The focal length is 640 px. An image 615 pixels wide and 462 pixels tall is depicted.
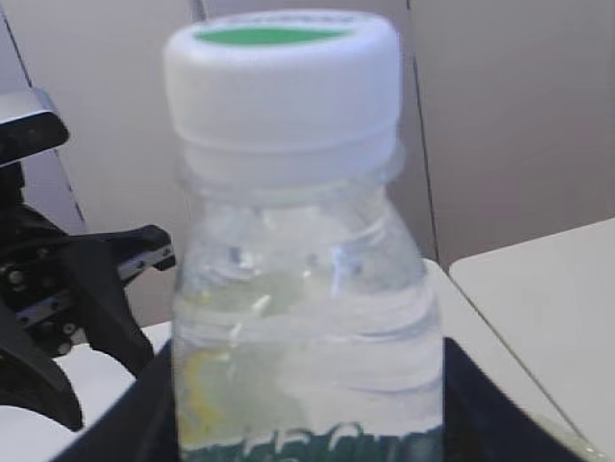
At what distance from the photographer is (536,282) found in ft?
2.598

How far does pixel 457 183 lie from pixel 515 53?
0.970 ft

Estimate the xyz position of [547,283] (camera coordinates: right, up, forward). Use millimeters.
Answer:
(290, -64, 785)

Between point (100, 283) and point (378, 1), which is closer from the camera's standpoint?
point (100, 283)

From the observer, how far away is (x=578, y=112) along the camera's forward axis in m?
1.352

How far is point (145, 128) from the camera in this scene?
1234 mm

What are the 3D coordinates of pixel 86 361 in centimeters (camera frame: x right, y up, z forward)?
(-27.7, -16.3, 82.0)

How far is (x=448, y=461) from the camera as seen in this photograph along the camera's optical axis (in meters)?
0.094

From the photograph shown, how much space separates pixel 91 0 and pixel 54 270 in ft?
3.148

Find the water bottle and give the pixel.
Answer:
(300, 323)

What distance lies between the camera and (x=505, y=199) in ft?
4.717

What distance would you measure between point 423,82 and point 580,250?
59.6 centimetres

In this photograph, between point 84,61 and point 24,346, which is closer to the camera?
point 24,346

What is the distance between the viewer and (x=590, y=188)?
4.712 feet

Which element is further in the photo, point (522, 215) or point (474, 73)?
point (522, 215)

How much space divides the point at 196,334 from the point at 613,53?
141.0 centimetres

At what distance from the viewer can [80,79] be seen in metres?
1.185

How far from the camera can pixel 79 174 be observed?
1.264m
